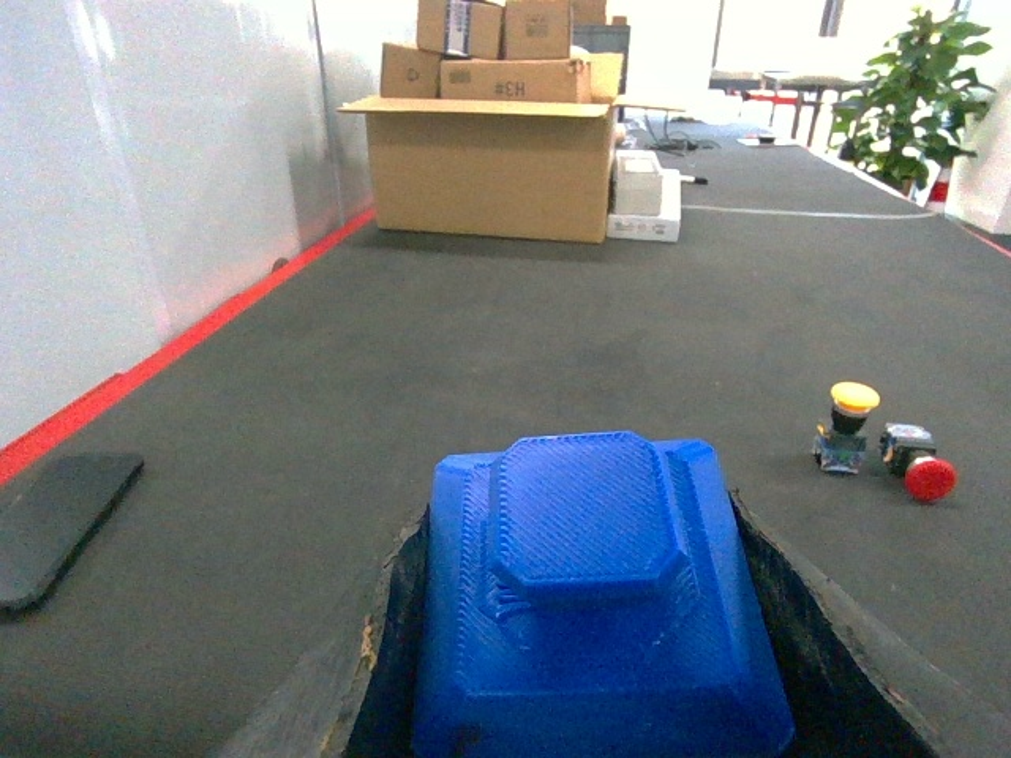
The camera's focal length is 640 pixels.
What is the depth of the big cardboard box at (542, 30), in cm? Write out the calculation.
Physical size: about 12.0 cm
Edge pixels: (504, 30), (571, 30)
Size in pixels = 571 - 504 = 67 px
Depth = focal length * physical size / size in pixels = 640 * 12.0 / 67 = 114.6 cm
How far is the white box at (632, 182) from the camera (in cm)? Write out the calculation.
Physical size: about 8.9 cm
Edge pixels: (614, 182), (661, 183)
Size in pixels = sqrt((661 - 614)^2 + (183 - 182)^2) = 47 px
Depth = focal length * physical size / size in pixels = 640 * 8.9 / 47 = 121.2 cm
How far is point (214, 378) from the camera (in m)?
0.747
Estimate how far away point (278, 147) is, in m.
1.086
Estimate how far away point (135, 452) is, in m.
0.613
